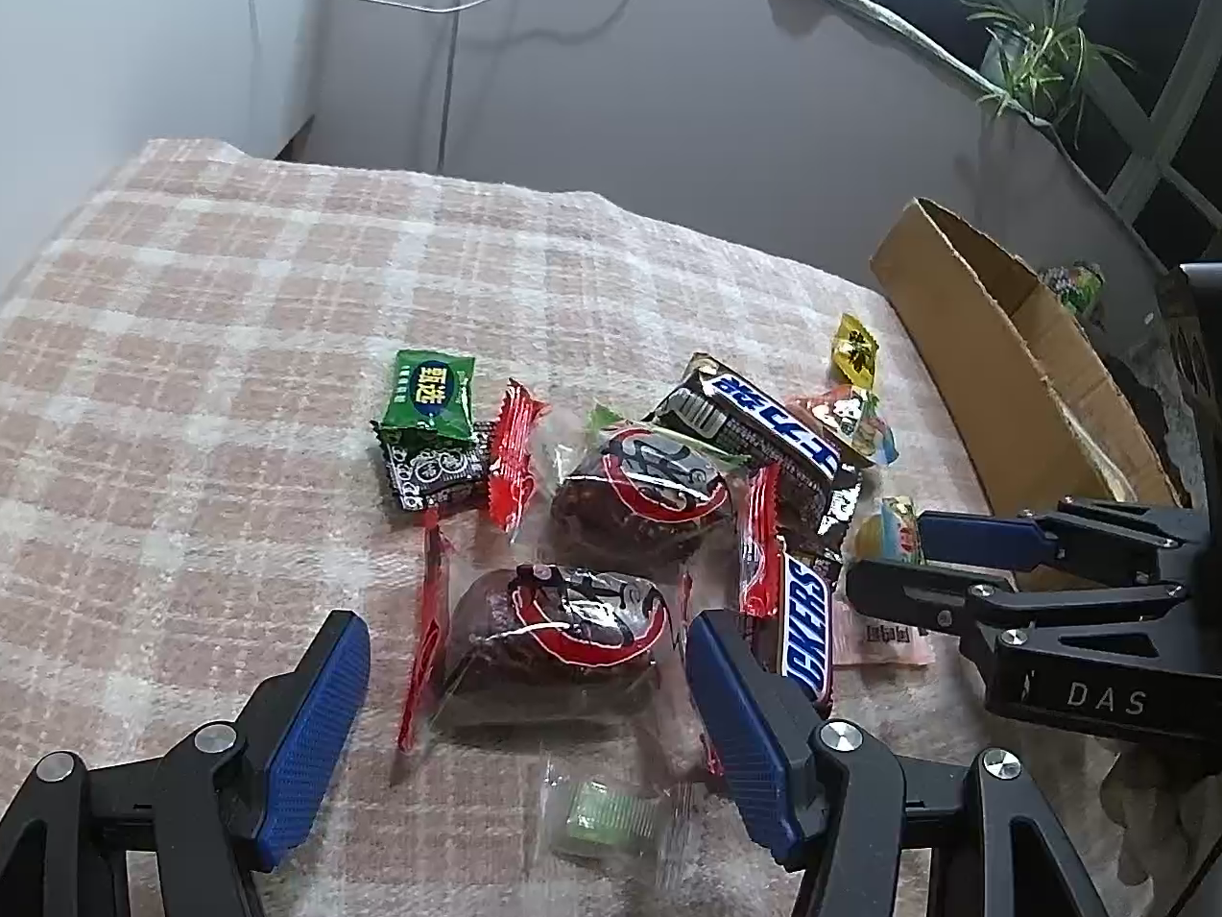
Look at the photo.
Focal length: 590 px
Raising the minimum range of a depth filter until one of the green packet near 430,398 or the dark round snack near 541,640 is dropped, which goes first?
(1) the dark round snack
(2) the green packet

(1) the dark round snack

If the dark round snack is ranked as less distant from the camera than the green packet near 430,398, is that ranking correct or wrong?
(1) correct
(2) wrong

(1) correct

